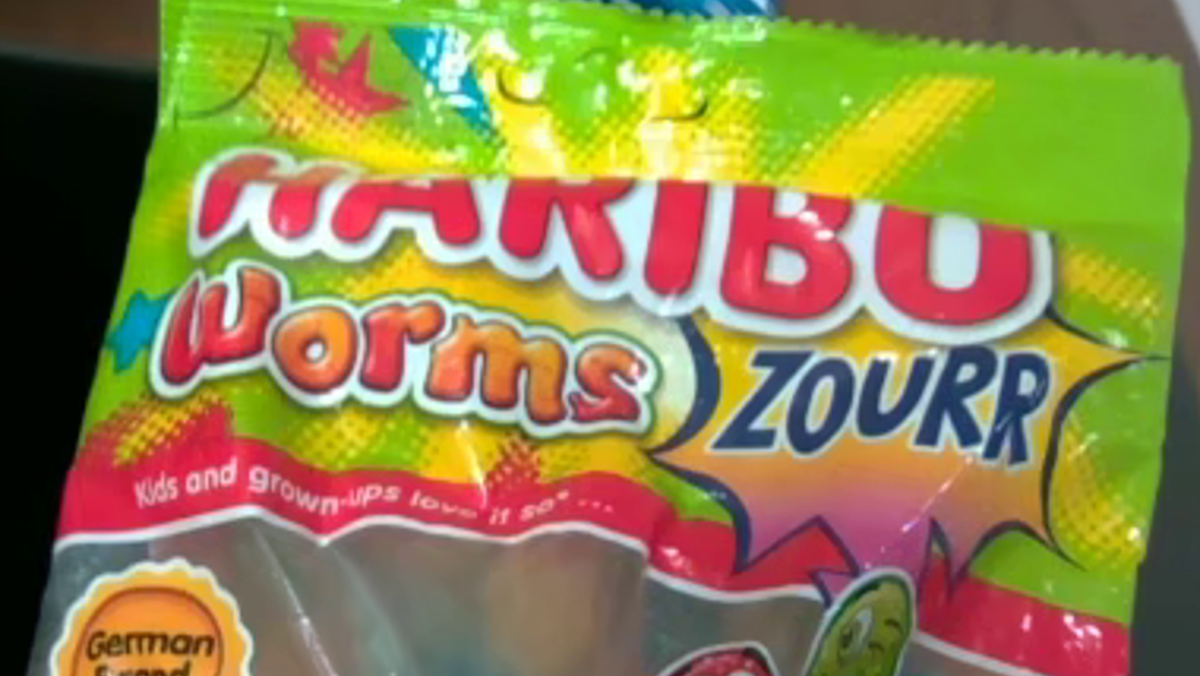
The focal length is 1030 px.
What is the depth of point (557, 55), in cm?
14.0
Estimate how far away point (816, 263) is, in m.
0.131
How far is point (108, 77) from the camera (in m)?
0.153
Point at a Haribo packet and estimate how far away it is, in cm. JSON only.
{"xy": [620, 453], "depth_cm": 12.5}
